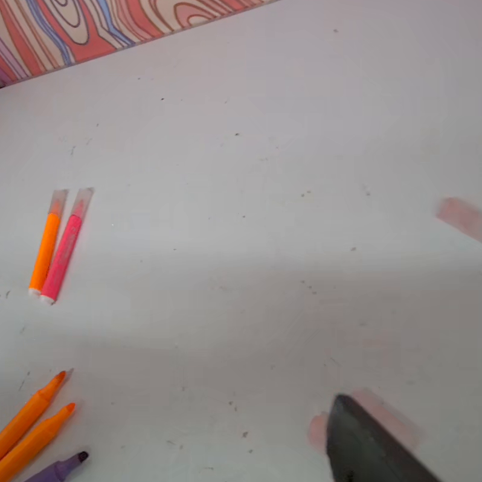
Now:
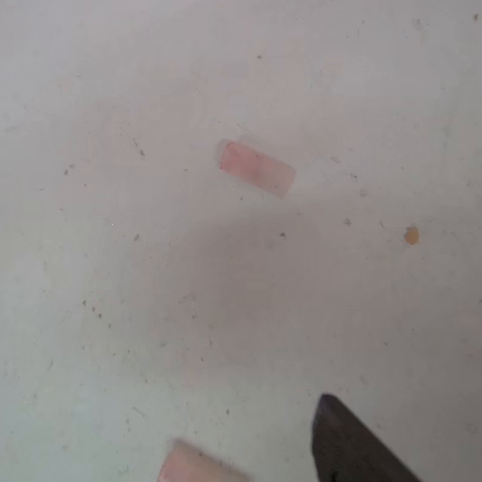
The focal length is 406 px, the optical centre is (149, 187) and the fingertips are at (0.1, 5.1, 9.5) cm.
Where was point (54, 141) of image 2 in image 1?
[296, 174]
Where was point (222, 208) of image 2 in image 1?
[433, 243]
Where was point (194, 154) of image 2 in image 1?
[414, 202]
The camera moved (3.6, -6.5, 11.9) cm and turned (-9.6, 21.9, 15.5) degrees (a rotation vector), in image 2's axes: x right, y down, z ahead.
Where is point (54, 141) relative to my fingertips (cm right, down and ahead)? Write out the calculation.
Match in image 1: (296, 174)
Lens distortion: small
Corrected for the turn = (296, 174) rotated by (9.6, -21.9, -15.5) degrees = (120, 90)
Shift in x = 120 − 54 = 66 px
Pixels from centre = 120 − 149 = -29 px
Depth = (focal length × move right − pixels from centre × move ahead) / shift = (406 × 3.6 − (-29) × 11.9) / 66 = (1461.6 − (-345.1)) / 66 = 1806.7 / 66 = 27.4 cm
Right of the camera ≈ -6.4 cm
Down from the camera ≈ -2.9 cm
From the fingertips = (right, down, depth) − fingertips = (-6.4, -2.9, 27.4) − (0.1, 5.1, 9.5) = (-6.5, -8.0, 17.9) cm
Between the fingers? no
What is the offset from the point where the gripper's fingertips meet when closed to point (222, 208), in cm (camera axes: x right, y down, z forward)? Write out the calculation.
Match in image 1: (433, 243)
Lens distortion: small
Corrected for the turn = (433, 243) rotated by (9.6, -21.9, -15.5) degrees = (240, 124)
Shift in y = 124 − 208 = -84 px
Pixels from centre = 124 − 187 = -63 px
Depth = (focal length × move down − pixels from centre × move ahead) / shift = (406 × (-6.5) − (-63) × 11.9) / (-84) = (-2639 − (-749.7)) / (-84) = -1889.3 / (-84) = 22.5 cm
Right of the camera ≈ 4.0 cm
Down from the camera ≈ 1.0 cm
From the fingertips = (right, down, depth) − fingertips = (4.0, 1.0, 22.5) − (0.1, 5.1, 9.5) = (3.9, -4.1, 13.0) cm
Between the fingers? no
